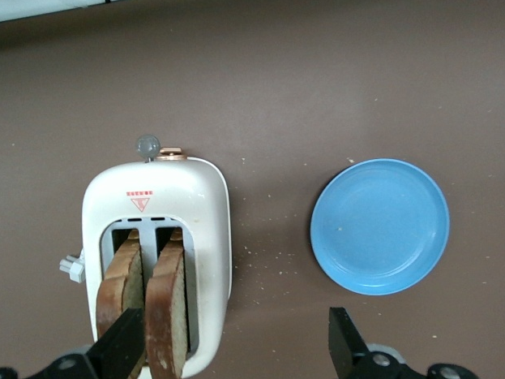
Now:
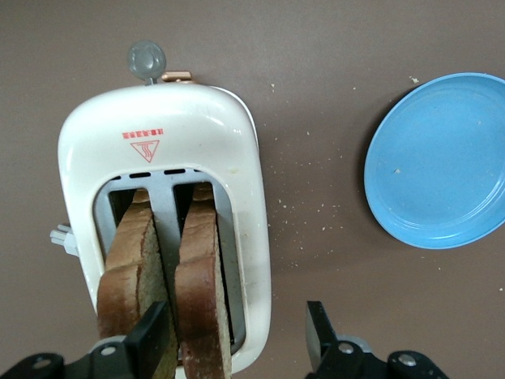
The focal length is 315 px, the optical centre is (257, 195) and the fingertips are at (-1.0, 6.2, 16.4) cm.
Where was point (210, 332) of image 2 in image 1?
[165, 321]
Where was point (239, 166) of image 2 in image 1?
[201, 218]
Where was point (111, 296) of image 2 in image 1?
[106, 293]
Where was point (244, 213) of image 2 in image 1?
[202, 250]
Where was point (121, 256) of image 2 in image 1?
[116, 270]
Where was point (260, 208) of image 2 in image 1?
[215, 248]
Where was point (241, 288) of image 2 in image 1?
[197, 305]
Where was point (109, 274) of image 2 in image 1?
[106, 281]
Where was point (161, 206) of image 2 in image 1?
[146, 242]
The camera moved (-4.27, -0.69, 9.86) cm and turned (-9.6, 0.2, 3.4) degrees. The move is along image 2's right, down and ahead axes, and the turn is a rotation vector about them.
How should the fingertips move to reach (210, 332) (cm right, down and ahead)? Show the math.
Same point in image 1: (165, 321)
Lens distortion: small
Without the rotation = (165, 321) rotated by (9.6, -0.2, -3.4) degrees = (174, 268)
Disparity in y = 268 - 332 = -64 px
Pixels from centre = 268 - 195 = 73 px
Depth = (focal length × move down - pixels from centre × move ahead) / disparity = (315 × (-0.69) - 73 × 9.86) / (-64) = (-217.35 - 719.78) / (-64) = -937.13 / (-64) = 14.6 cm
Right of the camera = (x - centre x) × depth / focal length = (210 - 257) × 14.6 / 315 = -2.2 cm
Down from the camera = (y - centre y) × depth / focal length = (332 - 195) × 14.6 / 315 = 6.3 cm
From the fingertips = (right, down, depth) - fingertips = (-2.2, 6.3, 14.6) - (-1.0, 6.2, 16.4) = (-1.2, 0.1, -1.8) cm
Between the fingers? yes
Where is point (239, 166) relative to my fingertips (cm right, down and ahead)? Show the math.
Same point in image 1: (201, 218)
Lens distortion: small
Without the rotation = (201, 218) rotated by (9.6, -0.2, -3.4) degrees = (200, 168)
Disparity in x = 200 - 239 = -39 px
Pixels from centre = 200 - 257 = -57 px
Depth = (focal length × move right - pixels from centre × move ahead) / disparity = (315 × (-4.27) - (-57) × 9.86) / (-39) = (-1345.05 - (-562.02)) / (-39) = -783.03 / (-39) = 20.1 cm
Right of the camera = (x - centre x) × depth / focal length = (239 - 257) × 20.1 / 315 = -1.1 cm
Down from the camera = (y - centre y) × depth / focal length = (166 - 195) × 20.1 / 315 = -1.9 cm
From the fingertips = (right, down, depth) - fingertips = (-1.1, -1.9, 20.1) - (-1.0, 6.2, 16.4) = (-0.1, -8.1, 3.7) cm
Between the fingers? no
